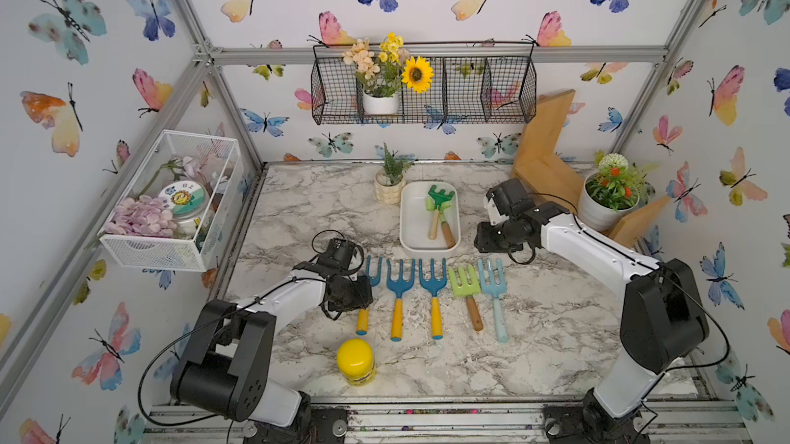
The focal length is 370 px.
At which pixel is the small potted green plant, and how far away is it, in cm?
(389, 181), 112.2 cm
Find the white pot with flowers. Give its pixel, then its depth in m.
(381, 74), 0.880 m
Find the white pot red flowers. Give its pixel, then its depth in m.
(615, 186), 0.837 m
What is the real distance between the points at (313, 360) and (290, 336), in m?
0.08
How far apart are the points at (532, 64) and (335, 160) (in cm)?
69.1
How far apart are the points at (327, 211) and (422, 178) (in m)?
0.32
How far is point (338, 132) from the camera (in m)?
1.19
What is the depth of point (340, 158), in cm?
125.1
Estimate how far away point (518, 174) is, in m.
1.13
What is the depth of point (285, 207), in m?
1.12
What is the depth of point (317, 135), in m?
1.19
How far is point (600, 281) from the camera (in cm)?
55.4
